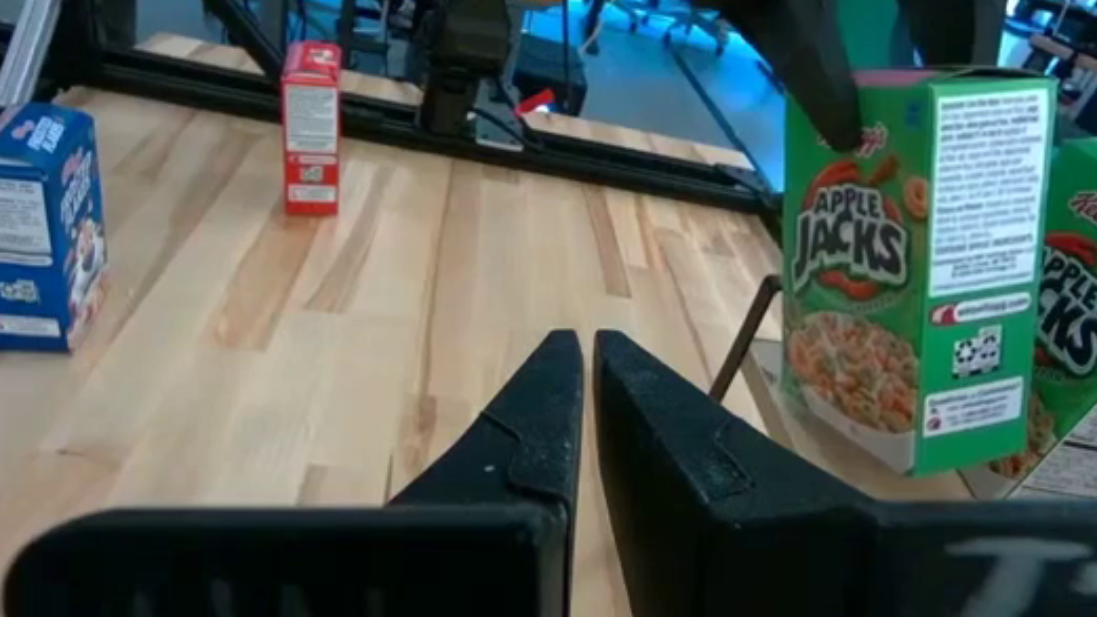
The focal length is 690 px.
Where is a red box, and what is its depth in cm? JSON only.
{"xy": [312, 116], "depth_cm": 52.0}
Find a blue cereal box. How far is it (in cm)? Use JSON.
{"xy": [26, 169], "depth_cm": 33.0}
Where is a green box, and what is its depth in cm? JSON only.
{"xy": [910, 211], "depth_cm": 19.9}
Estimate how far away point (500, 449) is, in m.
0.068
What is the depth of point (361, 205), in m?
0.604
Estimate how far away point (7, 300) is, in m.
0.364
